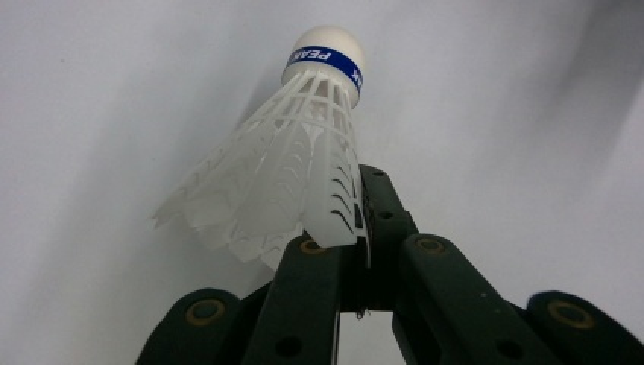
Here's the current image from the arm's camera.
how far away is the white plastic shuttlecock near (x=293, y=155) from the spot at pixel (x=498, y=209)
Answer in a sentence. A straight line from the spot at pixel (x=498, y=209) to the white plastic shuttlecock near (x=293, y=155) would be 12.7 cm long.
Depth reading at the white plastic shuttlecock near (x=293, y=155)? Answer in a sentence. The white plastic shuttlecock near (x=293, y=155) sits 8.4 cm from the camera.
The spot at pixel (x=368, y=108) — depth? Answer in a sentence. In camera coordinates, the spot at pixel (x=368, y=108) has a depth of 16.4 cm.
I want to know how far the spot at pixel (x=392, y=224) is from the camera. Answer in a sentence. The range from the camera to the spot at pixel (x=392, y=224) is 8.1 cm.
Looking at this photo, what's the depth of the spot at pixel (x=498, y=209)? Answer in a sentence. The range from the camera to the spot at pixel (x=498, y=209) is 16.5 cm.
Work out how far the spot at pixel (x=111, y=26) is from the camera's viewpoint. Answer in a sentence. Along the camera's viewing axis, the spot at pixel (x=111, y=26) is 15.9 cm out.
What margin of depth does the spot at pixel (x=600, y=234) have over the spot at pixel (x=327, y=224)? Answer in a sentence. Taking the spot at pixel (x=327, y=224) as the reference, the spot at pixel (x=600, y=234) is farther away by 8.9 cm.
